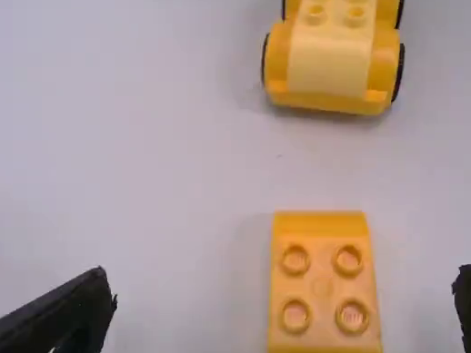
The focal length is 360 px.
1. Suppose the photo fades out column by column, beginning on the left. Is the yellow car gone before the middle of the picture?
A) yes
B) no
B
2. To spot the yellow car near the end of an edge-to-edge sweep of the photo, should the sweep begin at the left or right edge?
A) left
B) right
A
